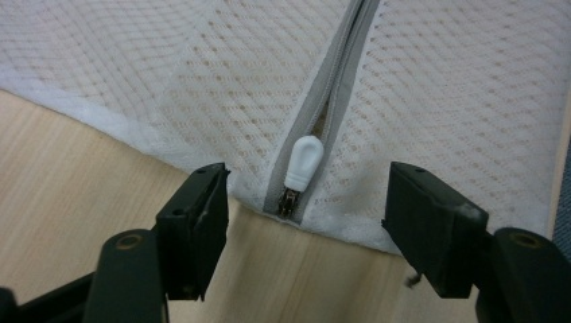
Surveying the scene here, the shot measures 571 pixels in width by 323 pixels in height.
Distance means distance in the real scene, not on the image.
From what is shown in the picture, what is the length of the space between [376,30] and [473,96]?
0.053 metres

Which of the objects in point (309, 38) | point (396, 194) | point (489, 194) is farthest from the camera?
point (309, 38)

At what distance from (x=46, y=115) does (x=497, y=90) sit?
0.686 ft

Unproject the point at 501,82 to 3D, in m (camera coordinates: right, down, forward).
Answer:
(0.095, -0.035, 0.128)

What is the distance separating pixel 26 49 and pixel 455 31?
216mm

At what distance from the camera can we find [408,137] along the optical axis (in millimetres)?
123

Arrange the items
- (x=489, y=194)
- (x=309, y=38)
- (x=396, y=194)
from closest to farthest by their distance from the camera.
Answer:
(x=396, y=194) → (x=489, y=194) → (x=309, y=38)

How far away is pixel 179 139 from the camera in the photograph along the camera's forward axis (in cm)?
13.0

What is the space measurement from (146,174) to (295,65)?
0.083 m

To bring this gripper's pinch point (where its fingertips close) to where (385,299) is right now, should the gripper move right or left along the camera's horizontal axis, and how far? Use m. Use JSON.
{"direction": "right", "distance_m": 0.027}

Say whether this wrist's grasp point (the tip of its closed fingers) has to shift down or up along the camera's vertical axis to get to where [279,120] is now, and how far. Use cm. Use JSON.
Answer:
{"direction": "up", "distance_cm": 2.6}

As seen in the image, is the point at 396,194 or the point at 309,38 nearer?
the point at 396,194

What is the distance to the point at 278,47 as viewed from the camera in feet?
0.455

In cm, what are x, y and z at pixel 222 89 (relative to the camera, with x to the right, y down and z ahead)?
(-2.9, -3.3, 13.5)

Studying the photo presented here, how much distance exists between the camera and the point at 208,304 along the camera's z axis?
110 mm

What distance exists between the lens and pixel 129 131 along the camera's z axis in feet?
0.437

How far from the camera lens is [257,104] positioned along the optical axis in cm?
13.2

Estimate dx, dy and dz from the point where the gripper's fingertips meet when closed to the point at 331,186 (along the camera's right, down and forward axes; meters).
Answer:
(0.009, 0.002, 0.004)

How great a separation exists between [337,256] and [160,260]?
68 mm

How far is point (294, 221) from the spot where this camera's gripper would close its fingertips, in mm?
17

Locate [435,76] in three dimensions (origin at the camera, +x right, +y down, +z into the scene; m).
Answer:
(0.068, -0.039, 0.131)

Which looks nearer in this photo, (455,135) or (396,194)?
(396,194)

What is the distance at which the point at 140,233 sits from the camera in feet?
0.213

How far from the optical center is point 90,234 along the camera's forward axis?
0.397ft

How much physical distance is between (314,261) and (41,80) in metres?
0.159

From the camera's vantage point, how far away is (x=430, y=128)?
0.124 meters

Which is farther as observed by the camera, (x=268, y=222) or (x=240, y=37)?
(x=240, y=37)
